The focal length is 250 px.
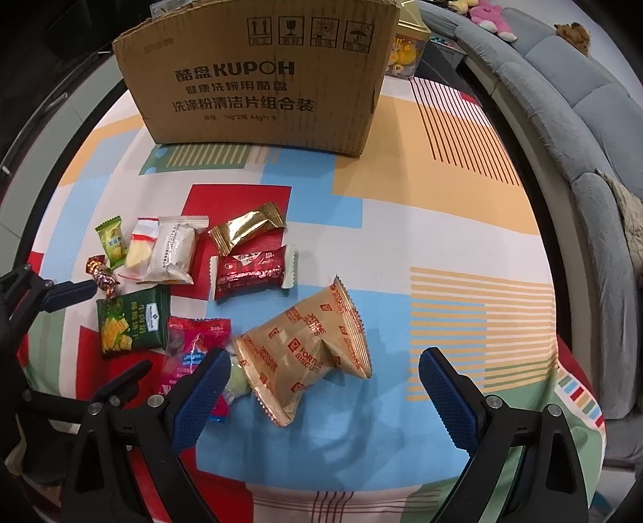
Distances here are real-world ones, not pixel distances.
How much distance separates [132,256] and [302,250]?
147mm

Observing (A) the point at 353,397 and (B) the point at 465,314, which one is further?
(B) the point at 465,314

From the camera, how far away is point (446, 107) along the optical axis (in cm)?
26.8

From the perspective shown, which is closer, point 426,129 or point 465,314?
point 465,314

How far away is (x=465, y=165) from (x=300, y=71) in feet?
0.67

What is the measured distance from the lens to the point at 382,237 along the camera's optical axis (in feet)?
0.63

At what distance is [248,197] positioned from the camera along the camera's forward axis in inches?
7.65

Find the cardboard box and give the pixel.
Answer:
(257, 76)

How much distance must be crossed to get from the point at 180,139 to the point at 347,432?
30.6cm

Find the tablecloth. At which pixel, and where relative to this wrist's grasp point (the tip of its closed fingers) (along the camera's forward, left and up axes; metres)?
(442, 225), offset (0.070, -0.103, 0.083)

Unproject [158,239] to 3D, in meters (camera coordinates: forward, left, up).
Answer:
(0.151, 0.123, 0.028)

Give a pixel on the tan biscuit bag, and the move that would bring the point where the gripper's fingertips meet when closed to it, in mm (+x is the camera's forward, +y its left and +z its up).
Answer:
[305,350], offset (-4, 11, -2)

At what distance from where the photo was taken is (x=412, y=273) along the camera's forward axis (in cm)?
18.3

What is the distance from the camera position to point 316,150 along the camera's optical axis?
0.703 feet

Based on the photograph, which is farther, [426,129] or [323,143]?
[426,129]

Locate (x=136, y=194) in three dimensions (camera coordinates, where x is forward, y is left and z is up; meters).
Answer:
(0.191, 0.196, 0.086)

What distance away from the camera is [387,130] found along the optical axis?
0.23 metres

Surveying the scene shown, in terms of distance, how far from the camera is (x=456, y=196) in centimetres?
21.1

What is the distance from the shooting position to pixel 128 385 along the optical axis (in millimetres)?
108

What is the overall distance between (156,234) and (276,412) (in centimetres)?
16.7
